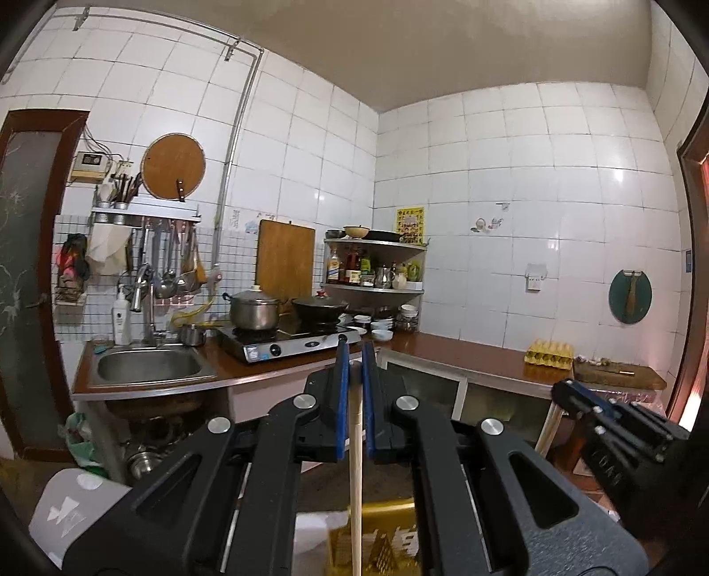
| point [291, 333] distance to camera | 1.32 m |
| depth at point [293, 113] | 1.63 m |
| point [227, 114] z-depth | 1.28 m |
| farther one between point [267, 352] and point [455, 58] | Point [455, 58] |
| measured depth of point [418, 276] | 2.01 m |
